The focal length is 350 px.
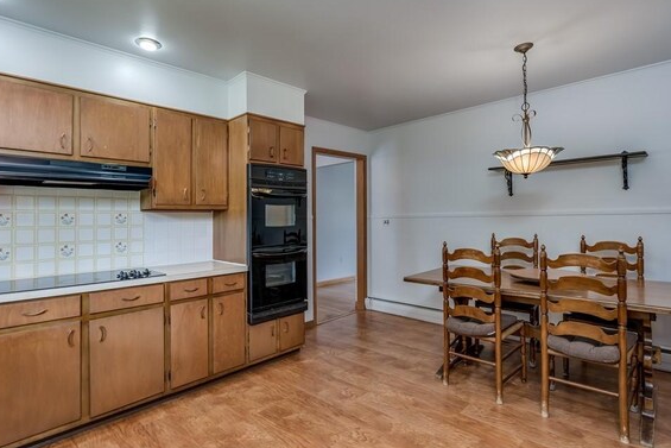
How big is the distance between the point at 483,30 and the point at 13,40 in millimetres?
3093

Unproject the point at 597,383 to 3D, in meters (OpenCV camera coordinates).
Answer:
(2.06, 1.25, 2.68)

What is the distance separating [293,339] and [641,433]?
260 cm

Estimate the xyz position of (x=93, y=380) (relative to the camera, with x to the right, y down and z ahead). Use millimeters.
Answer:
(-1524, 989, 2270)

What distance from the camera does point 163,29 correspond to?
96.5 inches

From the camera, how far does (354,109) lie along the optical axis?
4.19 metres

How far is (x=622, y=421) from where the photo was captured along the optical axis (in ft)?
6.57

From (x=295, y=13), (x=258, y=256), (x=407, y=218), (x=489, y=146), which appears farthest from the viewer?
(x=407, y=218)

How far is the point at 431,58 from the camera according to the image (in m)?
2.86

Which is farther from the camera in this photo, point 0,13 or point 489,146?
point 489,146

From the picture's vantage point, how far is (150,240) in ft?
10.1

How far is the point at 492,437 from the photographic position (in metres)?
2.08

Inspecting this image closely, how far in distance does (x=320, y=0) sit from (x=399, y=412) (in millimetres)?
2685

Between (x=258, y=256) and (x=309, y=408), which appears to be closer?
(x=309, y=408)

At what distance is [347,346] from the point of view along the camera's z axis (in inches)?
144

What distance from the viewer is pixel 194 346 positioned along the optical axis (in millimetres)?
2741

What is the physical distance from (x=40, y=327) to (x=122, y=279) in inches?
19.3

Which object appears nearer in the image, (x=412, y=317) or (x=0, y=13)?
(x=0, y=13)

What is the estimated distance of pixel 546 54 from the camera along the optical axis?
109 inches

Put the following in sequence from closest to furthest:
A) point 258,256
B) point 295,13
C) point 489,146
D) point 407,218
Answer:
1. point 295,13
2. point 258,256
3. point 489,146
4. point 407,218

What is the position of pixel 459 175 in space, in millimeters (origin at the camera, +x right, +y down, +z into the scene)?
(1518, -596, 4274)

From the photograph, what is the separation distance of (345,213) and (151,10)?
5.67 metres

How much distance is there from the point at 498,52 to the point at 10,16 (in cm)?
335
